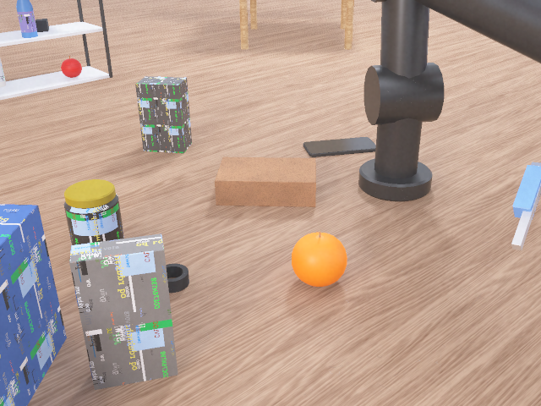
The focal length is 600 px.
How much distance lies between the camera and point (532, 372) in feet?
2.28

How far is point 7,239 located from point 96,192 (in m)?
0.28

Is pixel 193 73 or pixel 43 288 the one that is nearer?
pixel 43 288

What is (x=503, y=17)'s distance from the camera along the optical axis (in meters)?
0.83

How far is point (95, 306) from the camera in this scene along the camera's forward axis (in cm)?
63.0

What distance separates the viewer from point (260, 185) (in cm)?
105.9

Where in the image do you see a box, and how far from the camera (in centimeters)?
(124, 309), 64.1 centimeters

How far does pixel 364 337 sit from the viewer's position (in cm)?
75.5

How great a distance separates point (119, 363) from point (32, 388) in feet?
0.33

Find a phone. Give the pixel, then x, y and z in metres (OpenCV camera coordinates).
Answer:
(339, 146), at (0.151, -0.123, 1.308)

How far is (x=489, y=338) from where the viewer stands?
0.75 metres

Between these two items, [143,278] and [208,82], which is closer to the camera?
[143,278]

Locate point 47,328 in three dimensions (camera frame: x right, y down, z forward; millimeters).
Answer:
(-263, 148, 705)

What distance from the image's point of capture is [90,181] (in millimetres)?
913

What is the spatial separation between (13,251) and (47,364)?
0.17 meters

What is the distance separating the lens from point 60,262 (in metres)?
0.92

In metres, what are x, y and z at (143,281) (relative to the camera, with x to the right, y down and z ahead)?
(-0.134, 0.083, 0.631)

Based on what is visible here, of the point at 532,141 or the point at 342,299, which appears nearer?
the point at 342,299

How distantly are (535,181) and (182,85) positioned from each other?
791 millimetres

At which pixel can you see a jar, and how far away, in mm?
(93, 212), 865 mm
